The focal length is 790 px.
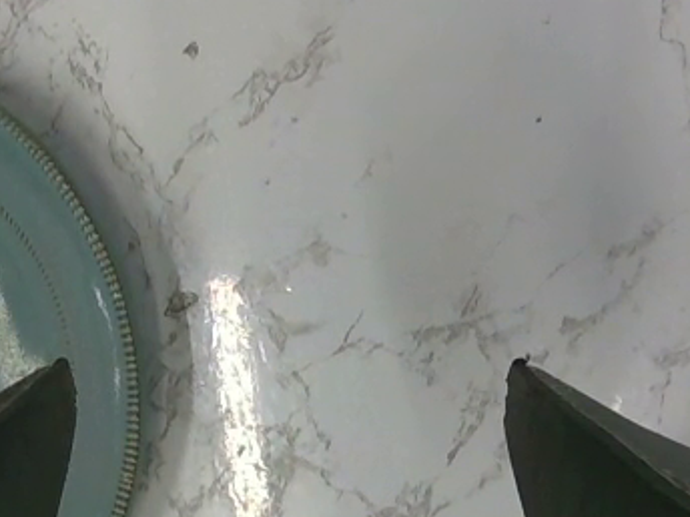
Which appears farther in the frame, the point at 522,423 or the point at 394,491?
the point at 394,491

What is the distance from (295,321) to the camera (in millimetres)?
246

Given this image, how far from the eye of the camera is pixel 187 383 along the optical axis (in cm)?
25.5

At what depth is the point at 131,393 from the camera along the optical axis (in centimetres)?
24.6

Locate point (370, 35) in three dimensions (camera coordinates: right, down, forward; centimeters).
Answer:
(0.7, -6.7, 23.8)

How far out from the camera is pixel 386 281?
24.0cm

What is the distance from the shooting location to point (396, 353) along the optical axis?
0.240 m

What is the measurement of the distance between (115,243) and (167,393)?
0.053 m

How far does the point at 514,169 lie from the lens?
23.1 cm

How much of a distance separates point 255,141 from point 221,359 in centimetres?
7.1

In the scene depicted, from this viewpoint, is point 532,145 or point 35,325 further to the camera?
point 35,325

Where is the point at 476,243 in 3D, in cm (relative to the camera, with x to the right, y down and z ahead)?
(3.8, -0.4, 23.4)

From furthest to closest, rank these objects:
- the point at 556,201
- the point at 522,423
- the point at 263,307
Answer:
1. the point at 263,307
2. the point at 556,201
3. the point at 522,423

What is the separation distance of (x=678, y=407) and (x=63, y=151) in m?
0.208

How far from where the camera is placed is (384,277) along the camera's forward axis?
0.787 feet

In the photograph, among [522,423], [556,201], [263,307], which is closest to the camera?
[522,423]

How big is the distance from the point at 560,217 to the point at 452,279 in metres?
0.035

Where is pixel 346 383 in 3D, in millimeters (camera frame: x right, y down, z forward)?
(0, 39, 244)

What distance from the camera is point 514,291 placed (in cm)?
23.2

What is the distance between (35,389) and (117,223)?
5.43 inches

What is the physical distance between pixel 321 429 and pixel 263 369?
2.6 cm

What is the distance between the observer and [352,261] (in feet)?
0.793
